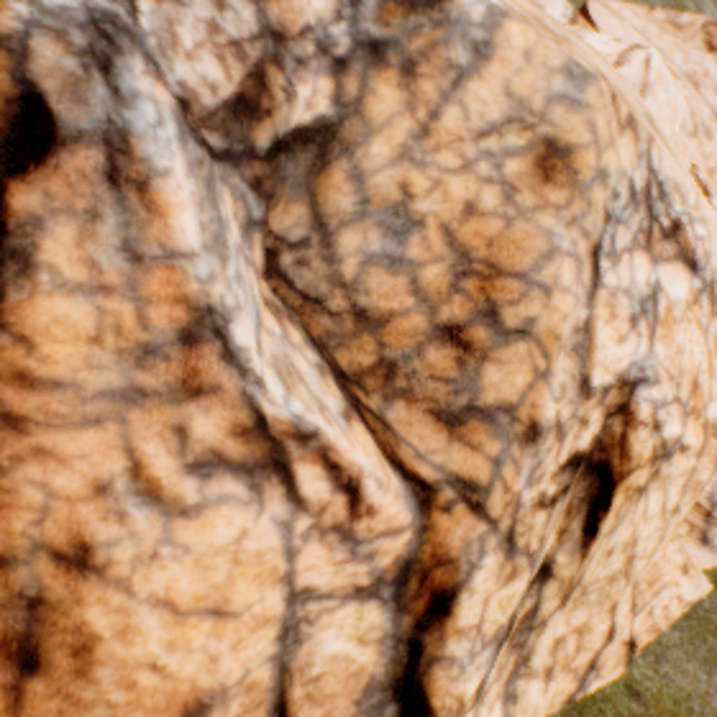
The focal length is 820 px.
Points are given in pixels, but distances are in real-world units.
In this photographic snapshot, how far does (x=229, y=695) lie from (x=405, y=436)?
7.45 feet

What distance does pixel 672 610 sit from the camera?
1067 centimetres

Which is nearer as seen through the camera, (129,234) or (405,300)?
(129,234)

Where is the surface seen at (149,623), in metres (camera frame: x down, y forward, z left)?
(1.82, 5.84, 1.43)

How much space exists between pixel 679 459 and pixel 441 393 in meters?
3.61

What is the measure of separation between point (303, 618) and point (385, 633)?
0.74 metres

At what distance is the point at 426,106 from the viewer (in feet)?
22.4

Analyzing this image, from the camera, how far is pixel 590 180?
7009 millimetres

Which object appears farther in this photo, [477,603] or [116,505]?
[477,603]

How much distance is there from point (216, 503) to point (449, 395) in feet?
6.73

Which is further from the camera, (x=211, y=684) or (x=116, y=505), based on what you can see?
(x=211, y=684)

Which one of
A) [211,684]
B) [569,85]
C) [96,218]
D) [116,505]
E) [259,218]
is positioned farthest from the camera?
[569,85]

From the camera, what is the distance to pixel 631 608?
9883 mm

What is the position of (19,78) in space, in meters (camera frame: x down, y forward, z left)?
(-1.72, 5.04, 2.06)

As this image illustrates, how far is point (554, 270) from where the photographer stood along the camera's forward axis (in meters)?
6.84

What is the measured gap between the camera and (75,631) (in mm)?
5710

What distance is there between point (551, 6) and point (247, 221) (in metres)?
9.99

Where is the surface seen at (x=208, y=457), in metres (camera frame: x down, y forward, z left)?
(0.66, 5.68, 1.01)

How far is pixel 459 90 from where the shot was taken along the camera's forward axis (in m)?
6.88

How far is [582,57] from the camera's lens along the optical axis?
778 centimetres

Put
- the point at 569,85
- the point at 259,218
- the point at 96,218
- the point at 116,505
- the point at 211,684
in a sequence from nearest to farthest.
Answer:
the point at 96,218 → the point at 116,505 → the point at 211,684 → the point at 259,218 → the point at 569,85

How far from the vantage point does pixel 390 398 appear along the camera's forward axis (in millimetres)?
6658

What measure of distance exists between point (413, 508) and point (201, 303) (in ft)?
7.45
